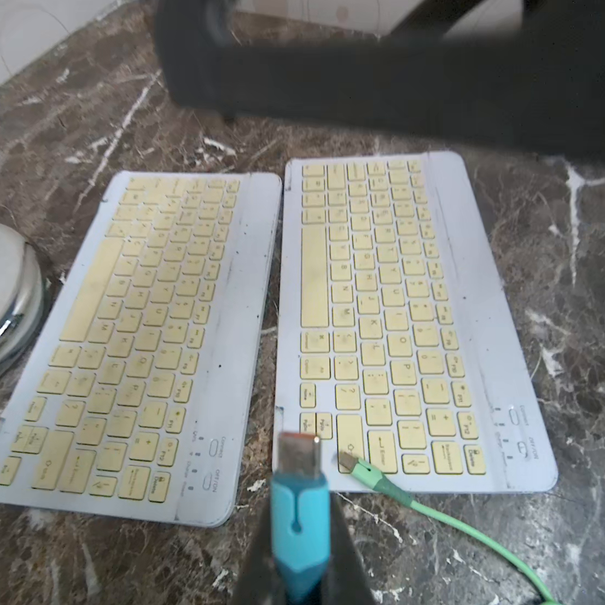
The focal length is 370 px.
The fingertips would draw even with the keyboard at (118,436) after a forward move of 95 mm.
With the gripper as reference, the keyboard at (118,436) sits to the left.
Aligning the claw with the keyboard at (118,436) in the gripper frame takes 103 mm to the left and 71 mm down.
